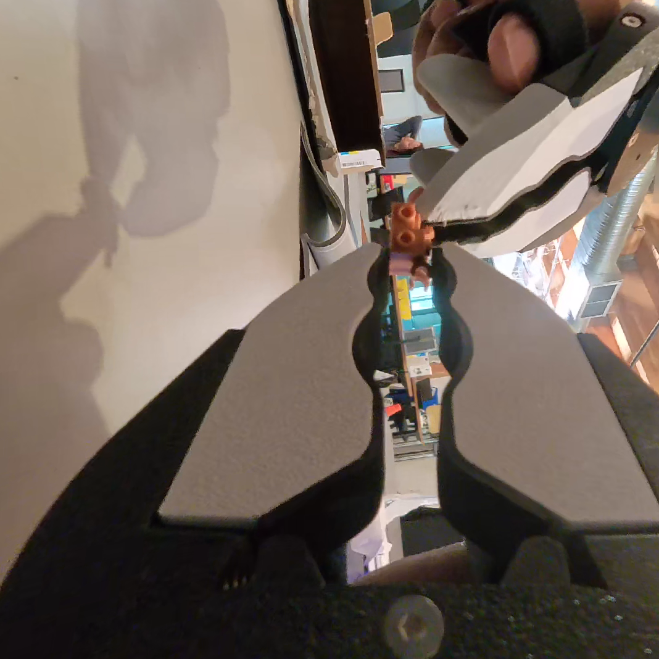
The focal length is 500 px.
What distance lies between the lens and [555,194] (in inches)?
6.59

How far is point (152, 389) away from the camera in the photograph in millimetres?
173

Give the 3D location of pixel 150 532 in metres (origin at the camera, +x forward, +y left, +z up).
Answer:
(0.069, 0.021, -0.024)

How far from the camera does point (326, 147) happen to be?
514 millimetres

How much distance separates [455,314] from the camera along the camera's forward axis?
0.10 metres

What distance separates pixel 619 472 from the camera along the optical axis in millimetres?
66

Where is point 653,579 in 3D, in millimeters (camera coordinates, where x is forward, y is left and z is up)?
(55, -38, -29)

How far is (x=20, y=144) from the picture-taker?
129 millimetres

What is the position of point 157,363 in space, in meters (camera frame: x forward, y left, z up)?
(0.179, 0.054, -0.010)

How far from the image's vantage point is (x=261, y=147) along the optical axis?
336 mm

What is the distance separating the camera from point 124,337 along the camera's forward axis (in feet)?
0.53

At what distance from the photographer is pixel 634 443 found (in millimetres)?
69
